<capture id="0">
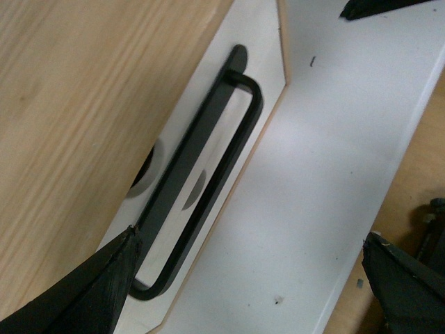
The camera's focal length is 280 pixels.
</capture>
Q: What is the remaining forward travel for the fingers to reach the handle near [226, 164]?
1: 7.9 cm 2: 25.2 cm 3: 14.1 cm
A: 1
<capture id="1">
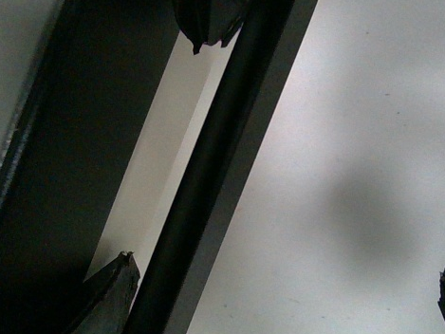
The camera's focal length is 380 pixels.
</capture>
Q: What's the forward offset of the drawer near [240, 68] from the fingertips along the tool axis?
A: 0.5 cm
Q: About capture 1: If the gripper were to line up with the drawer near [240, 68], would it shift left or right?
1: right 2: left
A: 2
